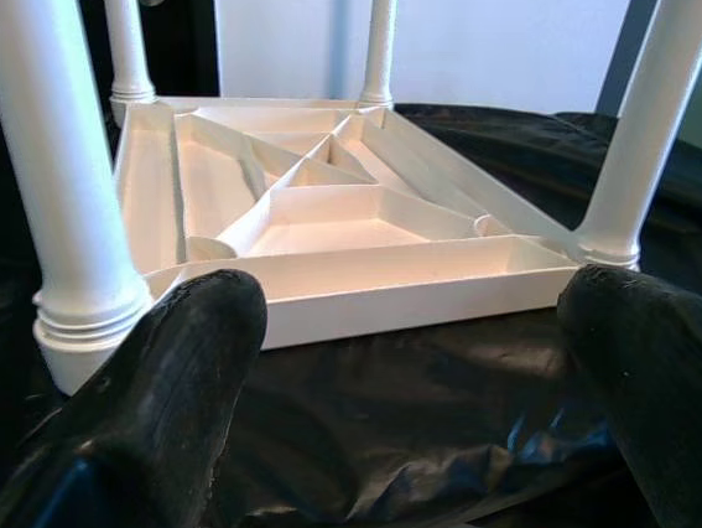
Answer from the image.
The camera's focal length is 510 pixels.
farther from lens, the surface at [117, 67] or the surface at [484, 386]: the surface at [117, 67]
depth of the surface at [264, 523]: 219mm
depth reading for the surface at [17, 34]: 185mm
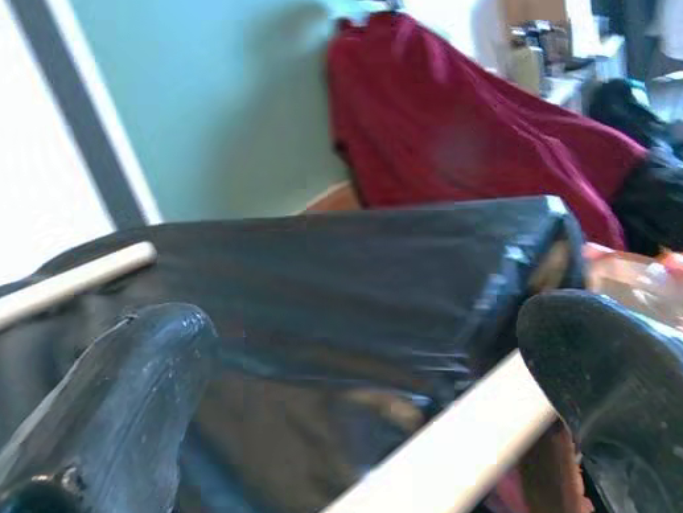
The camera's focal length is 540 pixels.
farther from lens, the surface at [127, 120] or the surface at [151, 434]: the surface at [127, 120]
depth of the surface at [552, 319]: 91mm
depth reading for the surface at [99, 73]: 877mm
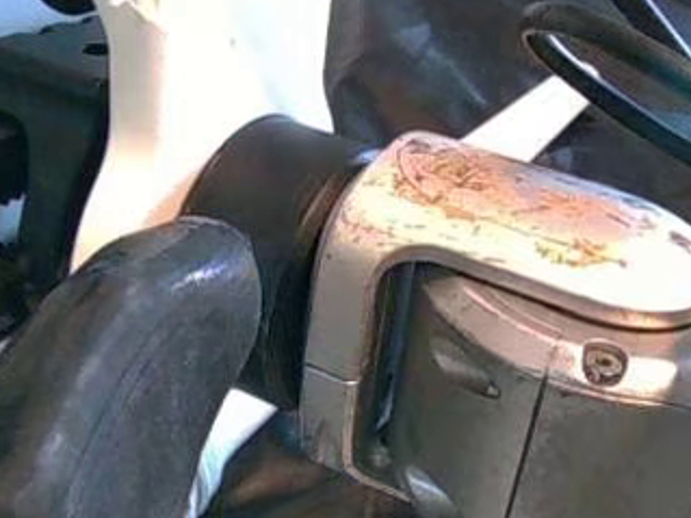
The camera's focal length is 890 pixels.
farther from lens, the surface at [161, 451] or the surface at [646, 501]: the surface at [646, 501]
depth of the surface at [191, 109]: 137mm
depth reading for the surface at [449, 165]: 127mm
